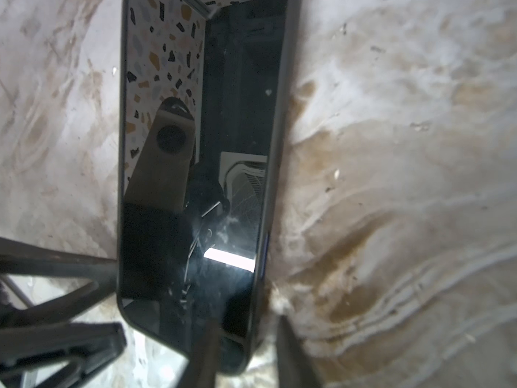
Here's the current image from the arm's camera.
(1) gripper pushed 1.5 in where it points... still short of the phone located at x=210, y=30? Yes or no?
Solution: yes
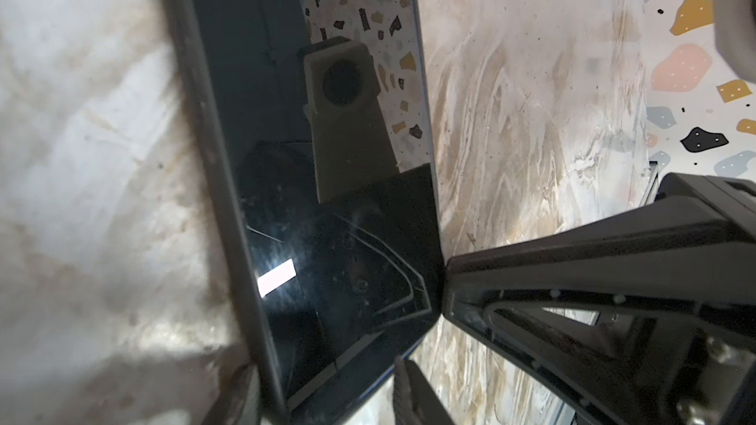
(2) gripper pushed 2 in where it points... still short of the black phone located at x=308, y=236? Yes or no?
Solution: no
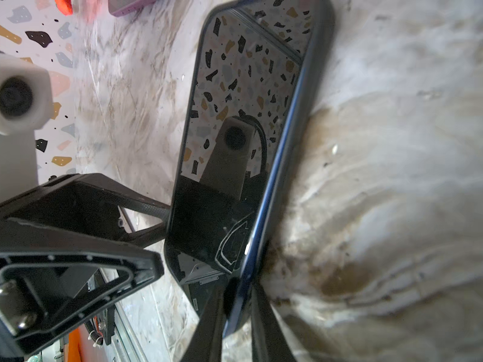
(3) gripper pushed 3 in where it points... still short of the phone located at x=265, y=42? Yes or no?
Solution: no
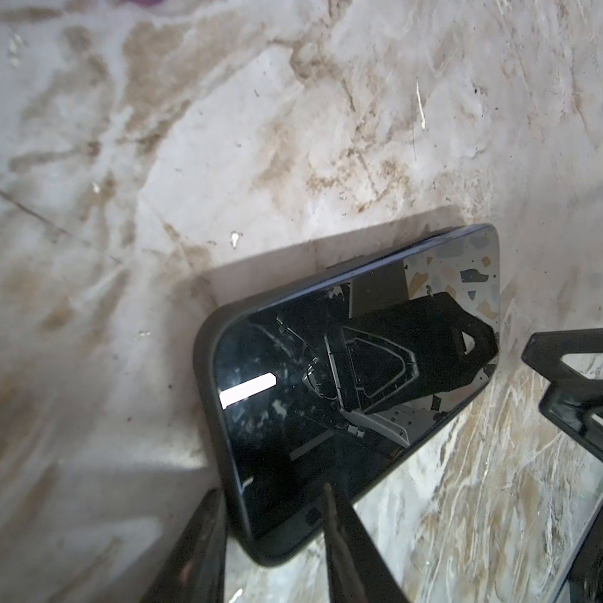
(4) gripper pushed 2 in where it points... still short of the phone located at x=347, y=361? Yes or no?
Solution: no
